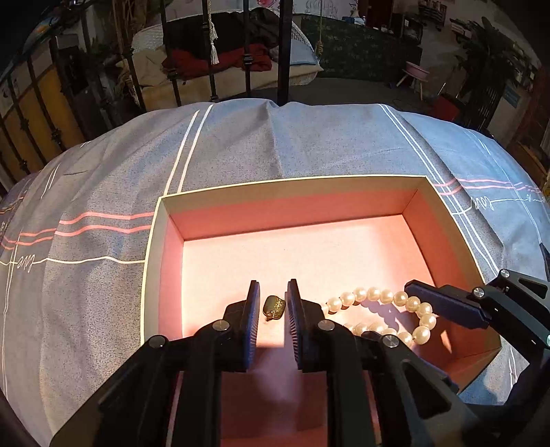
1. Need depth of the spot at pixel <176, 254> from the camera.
13.5cm.
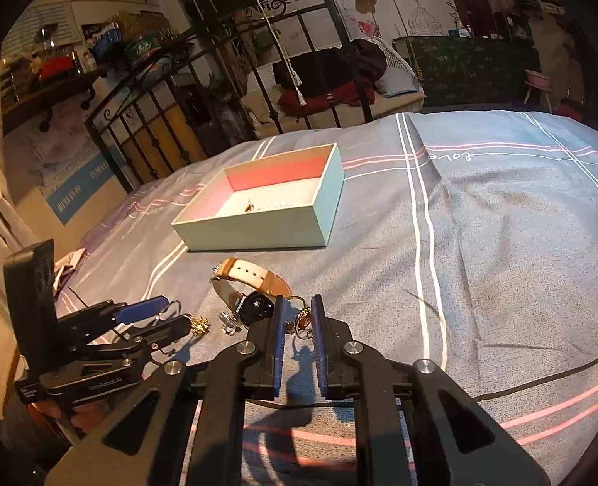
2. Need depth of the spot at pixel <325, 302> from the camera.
17.2cm.
